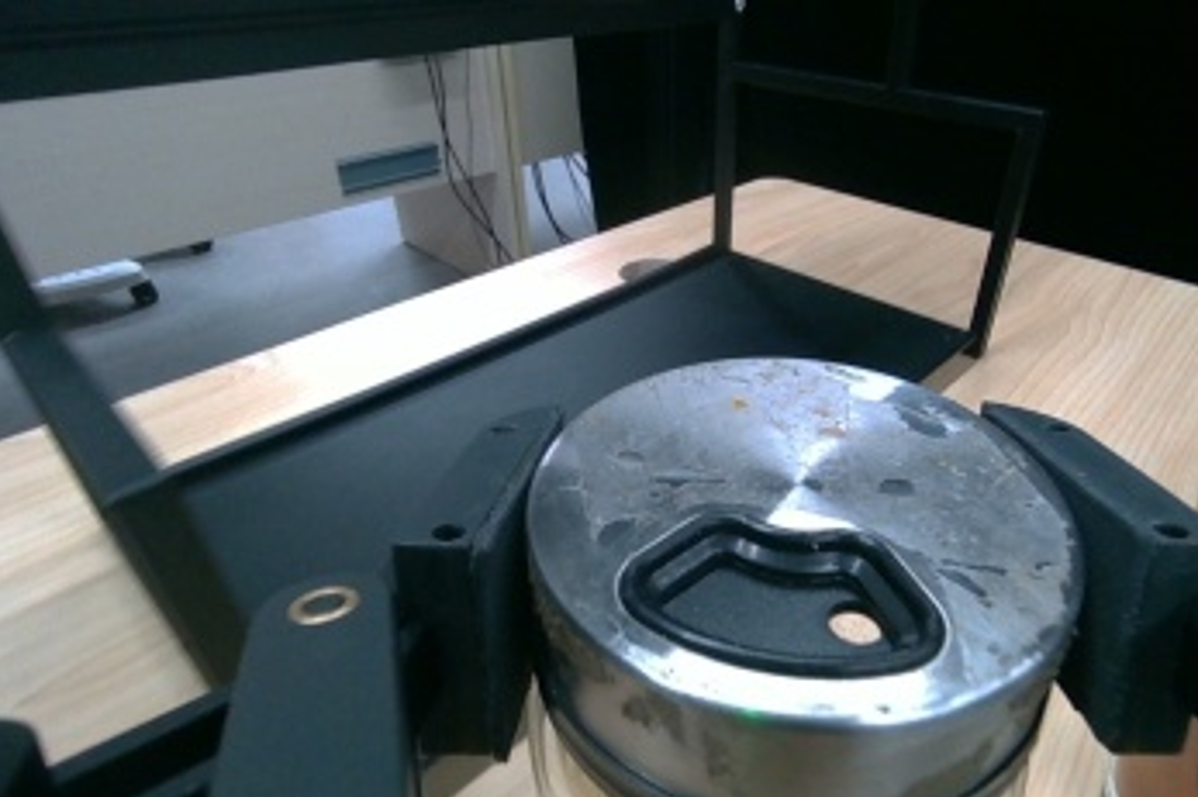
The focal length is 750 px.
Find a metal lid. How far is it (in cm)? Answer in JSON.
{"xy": [806, 539], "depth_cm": 7.4}
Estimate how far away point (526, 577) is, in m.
0.081
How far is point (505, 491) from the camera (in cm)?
7.9
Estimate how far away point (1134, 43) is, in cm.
77.4
